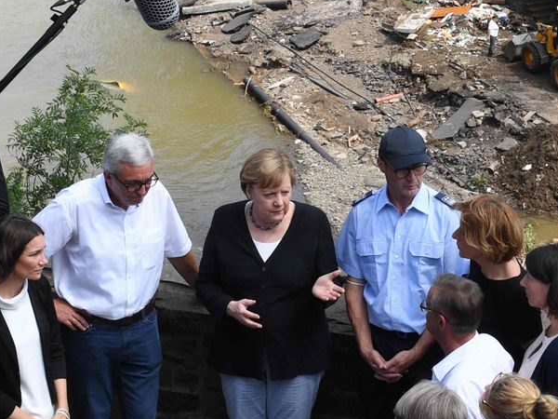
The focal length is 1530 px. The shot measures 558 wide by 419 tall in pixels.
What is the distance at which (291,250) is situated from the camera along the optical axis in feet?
20.1

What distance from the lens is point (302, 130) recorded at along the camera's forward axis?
986 inches

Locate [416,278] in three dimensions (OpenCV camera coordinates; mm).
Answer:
(549, 278, 6133)

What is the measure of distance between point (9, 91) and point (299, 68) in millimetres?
5032

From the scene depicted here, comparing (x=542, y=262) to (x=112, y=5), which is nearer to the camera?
(x=542, y=262)

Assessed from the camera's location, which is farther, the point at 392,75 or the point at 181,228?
the point at 392,75

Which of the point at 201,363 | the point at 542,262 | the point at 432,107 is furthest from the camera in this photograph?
the point at 432,107

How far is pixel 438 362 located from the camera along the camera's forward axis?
579cm

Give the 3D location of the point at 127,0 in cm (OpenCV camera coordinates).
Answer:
(-48, -66, 492)

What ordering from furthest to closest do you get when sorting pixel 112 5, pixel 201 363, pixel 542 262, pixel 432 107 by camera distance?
pixel 112 5 → pixel 432 107 → pixel 201 363 → pixel 542 262

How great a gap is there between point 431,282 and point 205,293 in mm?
894

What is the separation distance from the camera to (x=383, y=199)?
6.17 metres

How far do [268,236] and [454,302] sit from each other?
3.24 ft

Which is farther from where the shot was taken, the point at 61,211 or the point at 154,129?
the point at 154,129

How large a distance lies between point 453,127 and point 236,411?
1883 cm

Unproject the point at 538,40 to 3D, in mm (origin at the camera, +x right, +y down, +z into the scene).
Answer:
(4510, -2934, 26330)

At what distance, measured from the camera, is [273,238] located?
6134 millimetres

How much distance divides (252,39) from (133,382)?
75.2ft

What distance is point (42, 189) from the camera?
1548cm

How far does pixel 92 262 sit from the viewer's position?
20.0ft

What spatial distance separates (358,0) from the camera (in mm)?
30086

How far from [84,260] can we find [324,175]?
1687 centimetres

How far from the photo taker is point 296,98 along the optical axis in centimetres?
2640
